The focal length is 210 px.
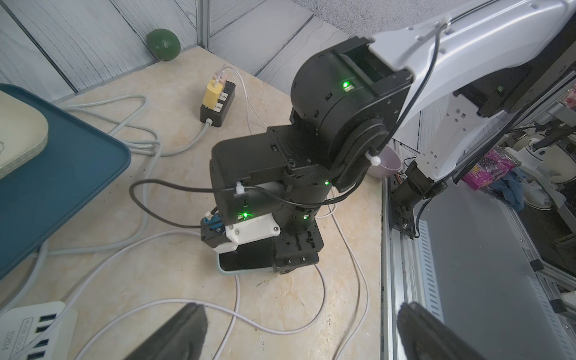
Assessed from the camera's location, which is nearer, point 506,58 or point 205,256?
point 506,58

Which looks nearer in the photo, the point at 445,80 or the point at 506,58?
the point at 445,80

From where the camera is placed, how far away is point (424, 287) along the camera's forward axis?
1.360 feet

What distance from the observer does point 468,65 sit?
0.564ft

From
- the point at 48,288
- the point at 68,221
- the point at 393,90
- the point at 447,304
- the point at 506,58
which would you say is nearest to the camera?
the point at 393,90

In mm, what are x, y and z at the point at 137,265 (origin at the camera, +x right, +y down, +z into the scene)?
(-203, 110, 290)

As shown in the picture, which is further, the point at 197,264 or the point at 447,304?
the point at 447,304

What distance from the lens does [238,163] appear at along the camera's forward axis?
149 mm

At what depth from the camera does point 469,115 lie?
1.039 ft

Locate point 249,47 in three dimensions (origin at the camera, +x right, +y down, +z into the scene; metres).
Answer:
(-0.119, -0.393, 0.688)

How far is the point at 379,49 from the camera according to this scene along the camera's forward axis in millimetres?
142

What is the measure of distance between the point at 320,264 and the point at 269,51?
619 mm

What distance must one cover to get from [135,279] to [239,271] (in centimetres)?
13.2

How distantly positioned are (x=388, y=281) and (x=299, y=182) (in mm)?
344

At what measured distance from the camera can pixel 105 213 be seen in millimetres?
317

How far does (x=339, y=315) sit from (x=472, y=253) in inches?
17.36

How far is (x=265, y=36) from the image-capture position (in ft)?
2.18

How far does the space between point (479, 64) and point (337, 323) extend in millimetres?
350

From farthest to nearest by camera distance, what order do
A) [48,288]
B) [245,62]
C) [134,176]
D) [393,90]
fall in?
[245,62], [134,176], [48,288], [393,90]

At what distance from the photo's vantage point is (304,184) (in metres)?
0.18

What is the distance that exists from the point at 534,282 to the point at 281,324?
72.6 centimetres

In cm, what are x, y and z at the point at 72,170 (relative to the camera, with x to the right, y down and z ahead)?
(-30.8, -1.3, 31.5)

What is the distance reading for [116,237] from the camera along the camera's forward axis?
0.994 feet
